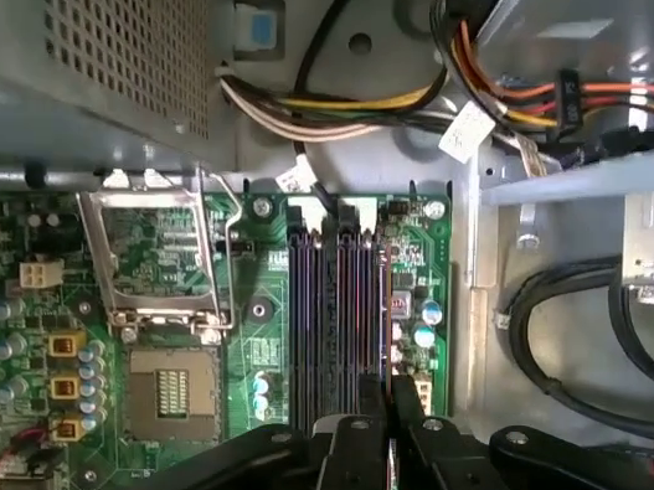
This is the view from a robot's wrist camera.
- Width of the open processor socket please. Tell me briefly.
- Probably around 3.8 cm.
- Work out how far the open processor socket is from the camera's viewpoint. Tell me briefly.
- Maybe 21.0 cm.
- Say the depth of the green motherboard. Tell me briefly.
- Depth: 20.7 cm.
